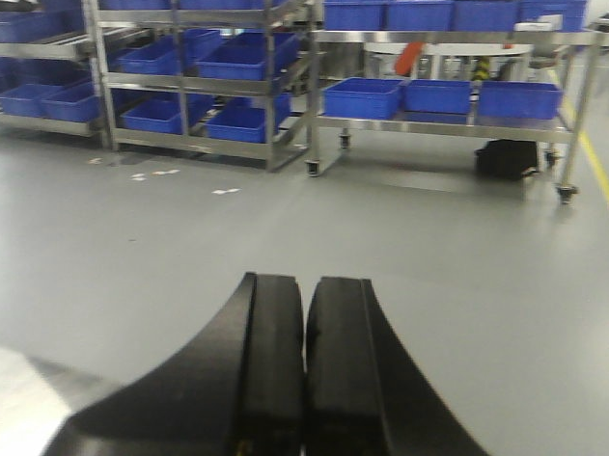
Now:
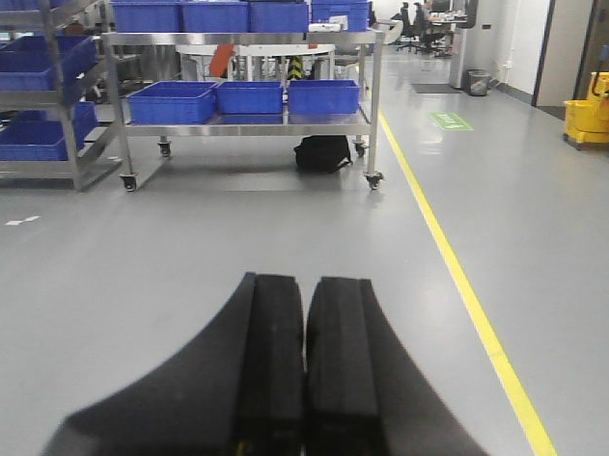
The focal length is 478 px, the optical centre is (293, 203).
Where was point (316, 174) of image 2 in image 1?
[497, 180]
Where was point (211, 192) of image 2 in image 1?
[387, 185]
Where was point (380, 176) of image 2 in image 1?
[574, 190]
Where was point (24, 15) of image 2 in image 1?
[249, 14]
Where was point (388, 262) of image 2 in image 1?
[577, 281]
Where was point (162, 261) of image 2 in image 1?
[341, 242]
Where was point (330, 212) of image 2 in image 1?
[512, 220]
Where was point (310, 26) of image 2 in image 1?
[517, 25]
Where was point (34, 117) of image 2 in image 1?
[242, 103]
